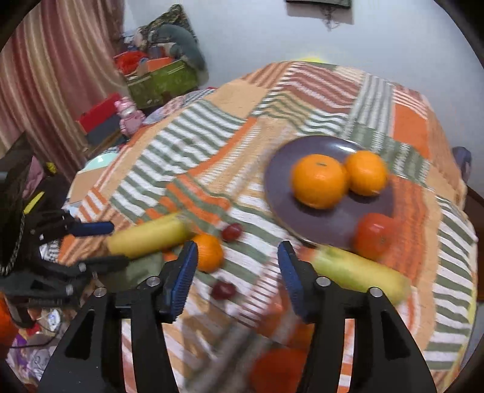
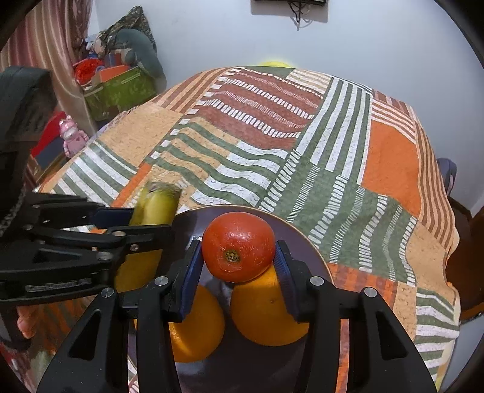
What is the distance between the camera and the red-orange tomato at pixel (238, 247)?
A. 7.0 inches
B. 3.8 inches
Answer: B
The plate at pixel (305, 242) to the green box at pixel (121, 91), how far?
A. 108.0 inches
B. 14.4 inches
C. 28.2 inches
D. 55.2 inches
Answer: D
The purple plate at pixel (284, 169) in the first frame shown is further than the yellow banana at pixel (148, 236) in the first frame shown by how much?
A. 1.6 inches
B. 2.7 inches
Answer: B
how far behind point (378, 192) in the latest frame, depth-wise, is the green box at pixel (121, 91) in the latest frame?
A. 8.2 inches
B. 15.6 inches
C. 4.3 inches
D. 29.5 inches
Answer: D
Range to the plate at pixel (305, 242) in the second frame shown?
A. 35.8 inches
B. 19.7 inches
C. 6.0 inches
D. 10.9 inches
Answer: C
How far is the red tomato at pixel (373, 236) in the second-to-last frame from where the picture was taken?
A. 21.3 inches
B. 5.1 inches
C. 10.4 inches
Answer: B
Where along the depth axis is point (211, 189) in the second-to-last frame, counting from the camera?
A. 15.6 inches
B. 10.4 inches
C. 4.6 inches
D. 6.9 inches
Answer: B
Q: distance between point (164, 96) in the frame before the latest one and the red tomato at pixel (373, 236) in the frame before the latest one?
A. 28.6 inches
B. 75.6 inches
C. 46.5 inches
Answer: C
